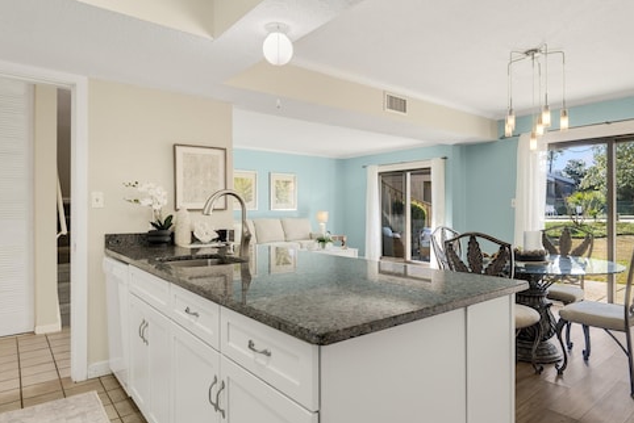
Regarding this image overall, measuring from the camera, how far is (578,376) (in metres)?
2.58

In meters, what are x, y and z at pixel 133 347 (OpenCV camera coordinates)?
(-1.00, 0.75, 2.29)

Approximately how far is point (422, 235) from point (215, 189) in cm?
474

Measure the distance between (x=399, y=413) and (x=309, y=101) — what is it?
2.67 meters

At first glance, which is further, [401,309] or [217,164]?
[217,164]

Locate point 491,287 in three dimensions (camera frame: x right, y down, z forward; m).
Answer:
(0.63, 0.27, 1.37)

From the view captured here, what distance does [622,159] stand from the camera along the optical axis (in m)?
3.94

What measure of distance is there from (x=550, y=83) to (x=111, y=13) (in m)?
3.57

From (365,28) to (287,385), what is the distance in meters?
2.31

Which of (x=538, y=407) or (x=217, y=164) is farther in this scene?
(x=217, y=164)

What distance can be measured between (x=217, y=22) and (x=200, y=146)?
55.1 inches

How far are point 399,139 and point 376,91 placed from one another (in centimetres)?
272

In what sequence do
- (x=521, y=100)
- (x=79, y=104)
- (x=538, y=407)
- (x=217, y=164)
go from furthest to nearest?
1. (x=521, y=100)
2. (x=217, y=164)
3. (x=79, y=104)
4. (x=538, y=407)

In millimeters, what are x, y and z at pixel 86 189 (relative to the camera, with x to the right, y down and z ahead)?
(-1571, -155, 2822)

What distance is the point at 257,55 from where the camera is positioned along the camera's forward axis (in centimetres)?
230

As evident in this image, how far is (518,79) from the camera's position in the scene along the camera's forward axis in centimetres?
341

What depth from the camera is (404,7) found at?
2.25m

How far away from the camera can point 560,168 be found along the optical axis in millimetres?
4455

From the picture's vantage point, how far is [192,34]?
2.05m

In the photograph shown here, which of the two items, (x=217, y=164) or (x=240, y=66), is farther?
(x=217, y=164)

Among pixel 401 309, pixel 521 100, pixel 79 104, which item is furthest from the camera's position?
pixel 521 100

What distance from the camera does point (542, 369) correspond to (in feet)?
8.85

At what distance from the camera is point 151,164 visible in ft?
10.2
